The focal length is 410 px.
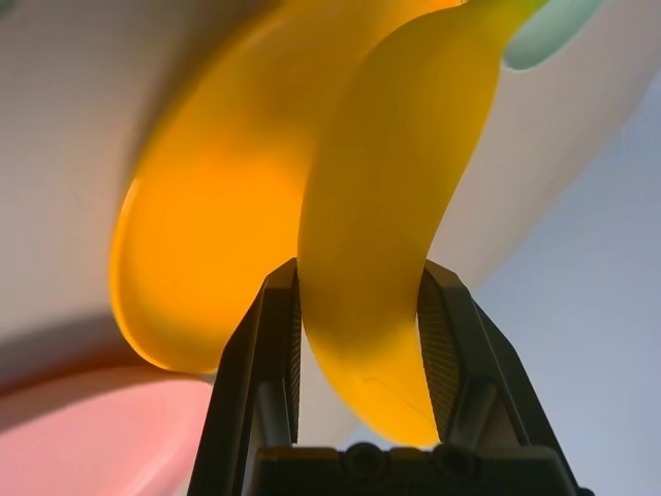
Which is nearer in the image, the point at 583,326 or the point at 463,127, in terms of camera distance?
the point at 463,127

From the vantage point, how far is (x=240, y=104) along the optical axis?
133 millimetres

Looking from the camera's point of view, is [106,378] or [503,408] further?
[106,378]

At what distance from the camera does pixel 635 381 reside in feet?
1.735

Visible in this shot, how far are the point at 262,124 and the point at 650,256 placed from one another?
0.590 meters

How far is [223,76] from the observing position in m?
0.122

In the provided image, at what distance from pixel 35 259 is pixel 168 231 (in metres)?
0.041

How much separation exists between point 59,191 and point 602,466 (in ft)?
2.328

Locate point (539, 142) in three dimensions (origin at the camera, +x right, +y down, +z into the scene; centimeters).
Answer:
(19.4, -9.6, 36.4)

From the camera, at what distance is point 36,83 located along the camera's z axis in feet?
0.296

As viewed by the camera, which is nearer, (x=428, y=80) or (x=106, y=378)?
(x=428, y=80)

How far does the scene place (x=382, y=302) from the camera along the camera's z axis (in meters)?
0.107

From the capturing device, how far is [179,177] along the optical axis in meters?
0.134

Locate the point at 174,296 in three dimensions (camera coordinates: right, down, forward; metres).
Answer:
(-0.062, 0.020, 0.167)

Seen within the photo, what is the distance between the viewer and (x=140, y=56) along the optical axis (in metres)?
0.101

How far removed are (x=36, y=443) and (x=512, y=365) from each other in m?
0.171

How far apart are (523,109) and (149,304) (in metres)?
0.283

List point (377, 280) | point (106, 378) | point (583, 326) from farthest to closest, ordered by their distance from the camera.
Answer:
1. point (583, 326)
2. point (106, 378)
3. point (377, 280)

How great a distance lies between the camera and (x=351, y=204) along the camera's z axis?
0.316 feet

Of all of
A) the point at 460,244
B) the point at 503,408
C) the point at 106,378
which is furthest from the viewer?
the point at 460,244

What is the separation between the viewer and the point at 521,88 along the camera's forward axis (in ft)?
0.897

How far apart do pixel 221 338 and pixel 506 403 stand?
15.1 cm

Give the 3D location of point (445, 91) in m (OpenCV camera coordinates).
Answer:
(0.028, -0.036, 0.092)
